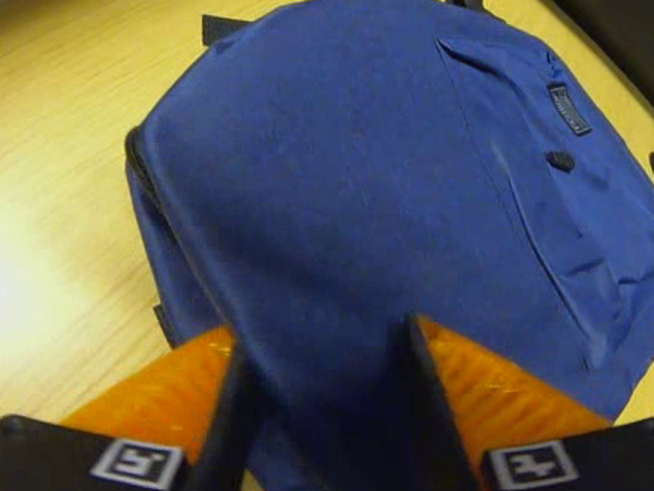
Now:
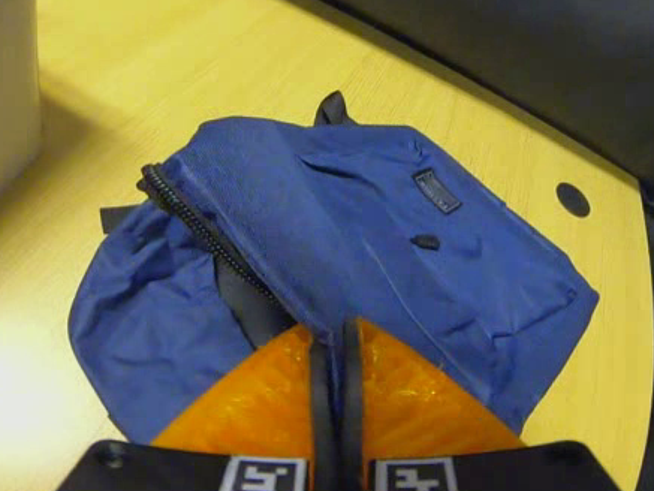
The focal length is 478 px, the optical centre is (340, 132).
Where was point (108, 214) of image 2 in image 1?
[211, 24]
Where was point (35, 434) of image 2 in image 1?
[3, 309]
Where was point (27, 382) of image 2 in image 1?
[18, 223]
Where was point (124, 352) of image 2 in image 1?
[199, 194]
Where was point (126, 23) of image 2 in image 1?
out of view
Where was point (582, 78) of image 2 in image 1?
out of view
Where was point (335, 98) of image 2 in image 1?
out of view
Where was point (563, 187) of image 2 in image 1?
out of view
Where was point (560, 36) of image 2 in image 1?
out of view
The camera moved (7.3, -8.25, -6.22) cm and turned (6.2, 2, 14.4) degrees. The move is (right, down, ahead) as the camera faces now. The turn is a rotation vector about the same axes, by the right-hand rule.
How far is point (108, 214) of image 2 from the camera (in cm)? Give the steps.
Match in image 1: (211, 24)
Lens distortion: too large to triangulate
Estimated depth ≈ 30.6 cm
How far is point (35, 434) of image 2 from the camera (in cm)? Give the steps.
Match in image 1: (3, 309)
Lens distortion: too large to triangulate
Estimated depth ≈ 17.6 cm
